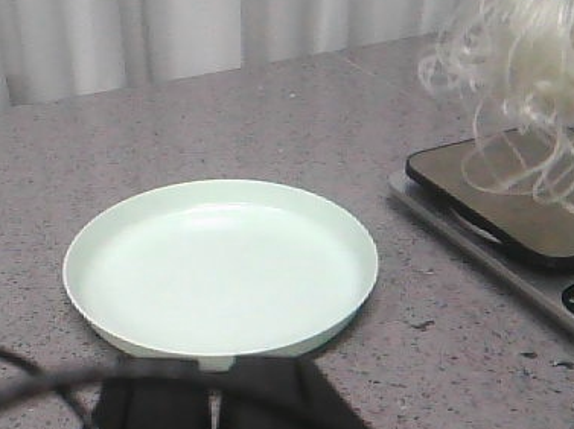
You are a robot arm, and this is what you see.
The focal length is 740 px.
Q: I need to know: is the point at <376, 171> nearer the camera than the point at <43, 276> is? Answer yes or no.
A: no
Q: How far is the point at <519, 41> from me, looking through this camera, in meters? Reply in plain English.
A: 0.393 m from the camera.
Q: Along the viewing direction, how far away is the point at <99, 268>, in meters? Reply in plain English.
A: Its depth is about 0.449 m.
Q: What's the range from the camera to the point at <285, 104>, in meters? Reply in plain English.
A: Looks like 0.698 m.
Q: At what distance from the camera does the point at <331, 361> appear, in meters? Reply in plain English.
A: Around 0.389 m.
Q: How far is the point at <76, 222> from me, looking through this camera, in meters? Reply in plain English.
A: It's 0.509 m away.
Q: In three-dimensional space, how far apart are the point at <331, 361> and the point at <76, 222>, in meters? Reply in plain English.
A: About 0.219 m apart.
